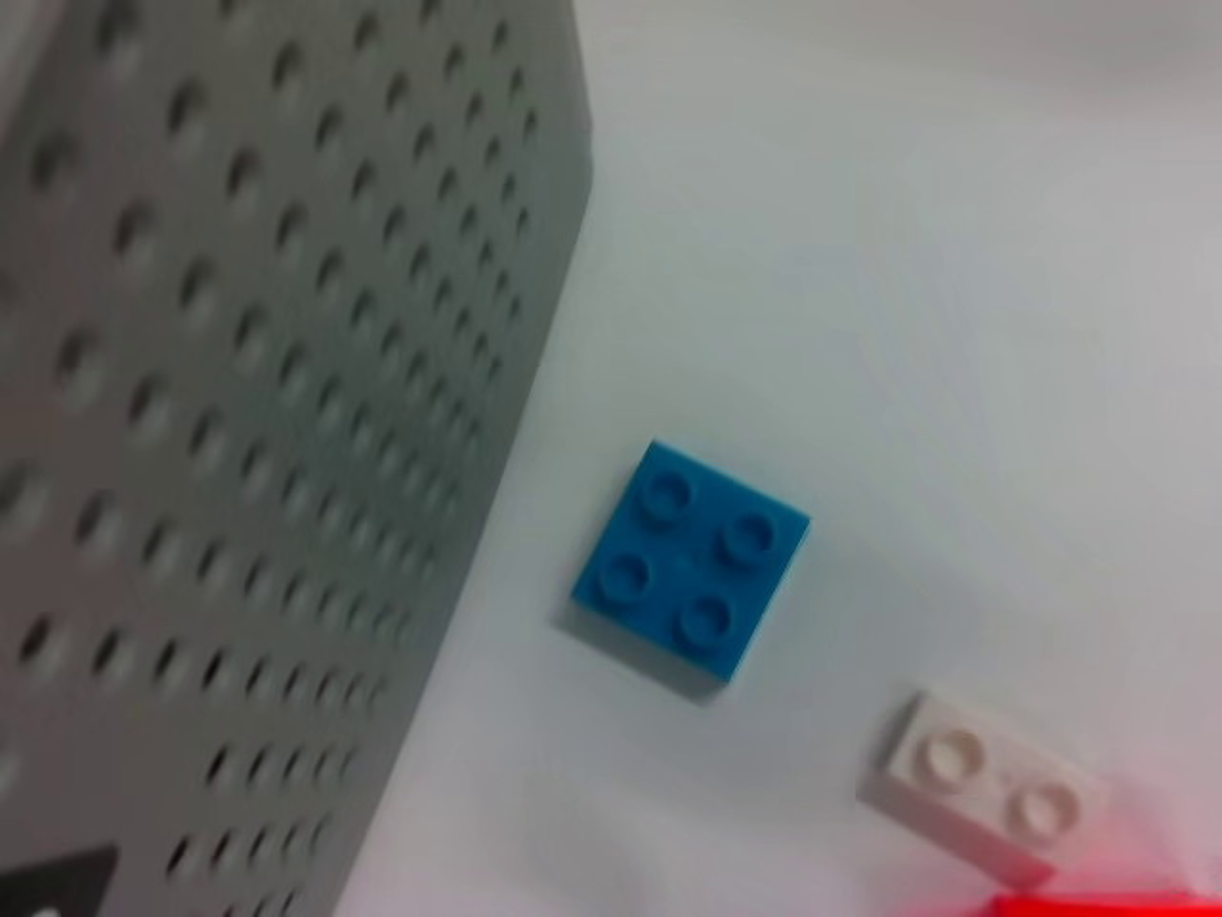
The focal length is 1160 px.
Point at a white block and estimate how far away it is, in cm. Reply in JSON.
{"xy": [957, 759], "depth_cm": 18.7}
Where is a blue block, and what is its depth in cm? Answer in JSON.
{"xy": [694, 553], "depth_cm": 19.9}
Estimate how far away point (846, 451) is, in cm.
20.9
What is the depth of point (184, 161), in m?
0.091
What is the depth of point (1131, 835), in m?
0.189
